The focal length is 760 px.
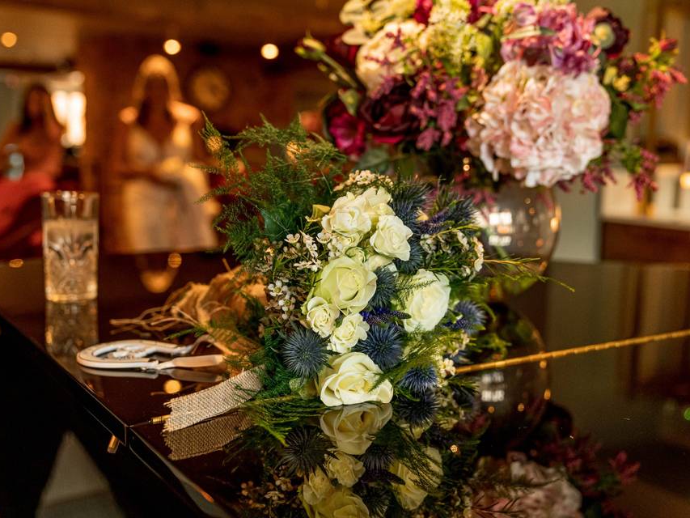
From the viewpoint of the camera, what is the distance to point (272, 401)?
69cm

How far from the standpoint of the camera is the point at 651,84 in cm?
117

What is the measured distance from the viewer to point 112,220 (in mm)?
7052

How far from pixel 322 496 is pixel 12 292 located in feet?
3.07

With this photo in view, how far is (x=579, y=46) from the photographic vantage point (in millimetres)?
1018

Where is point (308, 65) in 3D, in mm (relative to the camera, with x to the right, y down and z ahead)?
(-372, -1973, 7830)

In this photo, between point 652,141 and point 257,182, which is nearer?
point 257,182

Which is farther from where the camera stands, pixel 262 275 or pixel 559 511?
pixel 262 275

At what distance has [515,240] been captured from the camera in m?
1.18

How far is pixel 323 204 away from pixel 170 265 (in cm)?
96

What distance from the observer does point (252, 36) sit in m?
7.23

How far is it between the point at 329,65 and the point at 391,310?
70 cm

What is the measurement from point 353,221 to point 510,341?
449 millimetres

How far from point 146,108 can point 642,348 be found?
529 centimetres

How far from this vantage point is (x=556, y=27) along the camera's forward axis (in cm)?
101

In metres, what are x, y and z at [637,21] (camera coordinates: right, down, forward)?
(1.24, -1.00, 3.21)

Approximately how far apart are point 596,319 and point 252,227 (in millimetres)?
717

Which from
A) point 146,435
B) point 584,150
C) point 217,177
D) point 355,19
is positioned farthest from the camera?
point 217,177

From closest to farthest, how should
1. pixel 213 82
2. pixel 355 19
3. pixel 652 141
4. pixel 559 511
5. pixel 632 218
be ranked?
pixel 559 511 < pixel 355 19 < pixel 632 218 < pixel 652 141 < pixel 213 82

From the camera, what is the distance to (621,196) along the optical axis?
373 centimetres

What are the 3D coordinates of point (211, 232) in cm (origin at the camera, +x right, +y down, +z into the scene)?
(-102, -20, 588)

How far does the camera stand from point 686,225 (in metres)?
3.38
